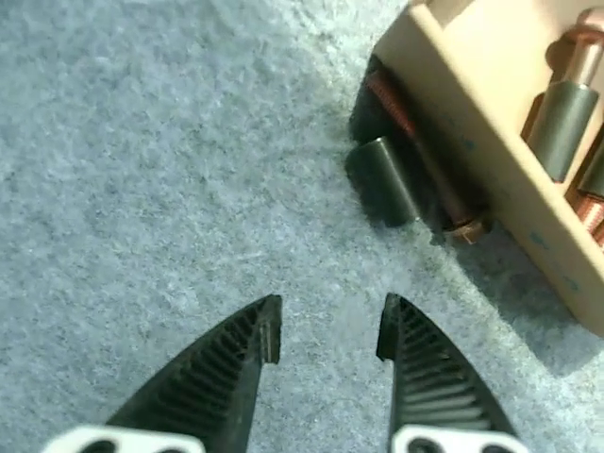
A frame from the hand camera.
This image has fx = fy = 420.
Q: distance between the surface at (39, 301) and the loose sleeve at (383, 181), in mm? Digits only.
145
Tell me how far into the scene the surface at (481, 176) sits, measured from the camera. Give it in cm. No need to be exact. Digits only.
16
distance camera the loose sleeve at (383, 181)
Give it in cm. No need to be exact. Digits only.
16
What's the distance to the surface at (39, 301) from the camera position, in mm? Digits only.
172
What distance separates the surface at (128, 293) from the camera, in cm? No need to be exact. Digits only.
17
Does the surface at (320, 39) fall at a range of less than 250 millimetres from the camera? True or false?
true
